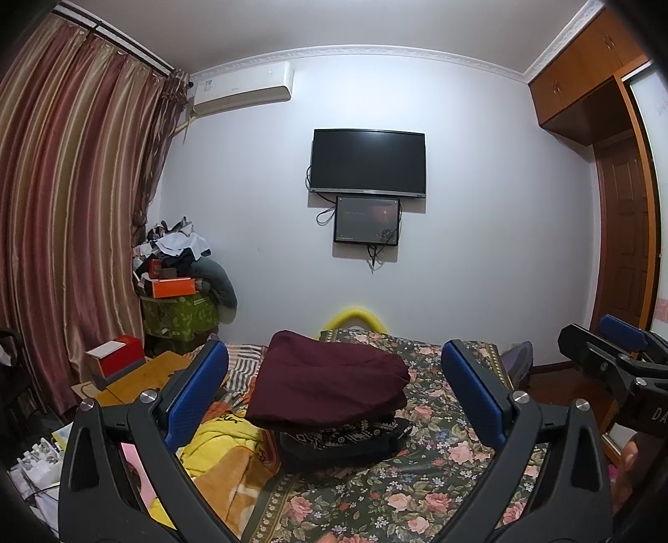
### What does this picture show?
A bedroom seen from a gripper's camera, with folded clothes on a flowered bed cover, a long striped curtain on the left and a screen mounted on the far wall.

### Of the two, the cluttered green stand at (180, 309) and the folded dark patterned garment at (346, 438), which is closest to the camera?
It looks like the folded dark patterned garment is nearer.

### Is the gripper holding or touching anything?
No, its blue-padded jaws are open and don't appear to be holding anything.

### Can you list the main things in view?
There are folded clothes, a floral bed cover, a striped curtain, two wall-mounted dark panels, an air conditioner, boxes, a pile of clutter and wooden cabinets.

